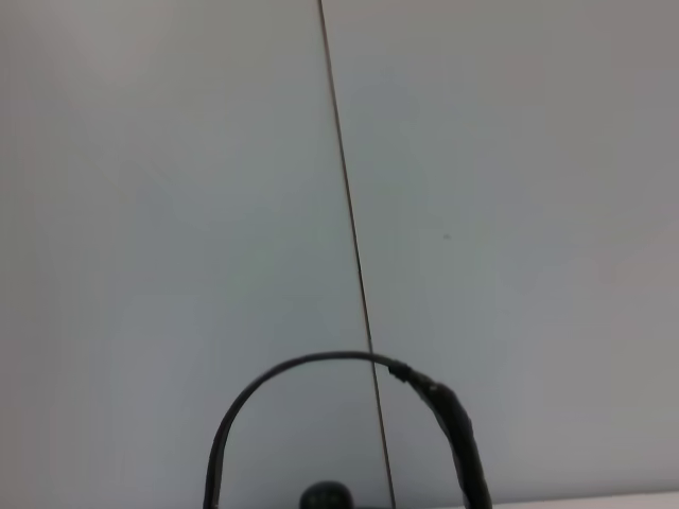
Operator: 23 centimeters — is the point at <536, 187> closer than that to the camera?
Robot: No
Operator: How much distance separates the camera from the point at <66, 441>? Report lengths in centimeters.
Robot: 58.9 centimeters
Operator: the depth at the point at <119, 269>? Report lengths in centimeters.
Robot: 57.5 centimeters
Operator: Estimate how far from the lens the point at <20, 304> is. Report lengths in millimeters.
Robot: 593 millimeters
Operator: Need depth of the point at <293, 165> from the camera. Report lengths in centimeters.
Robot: 54.9 centimeters
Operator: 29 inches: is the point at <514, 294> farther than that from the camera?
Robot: No
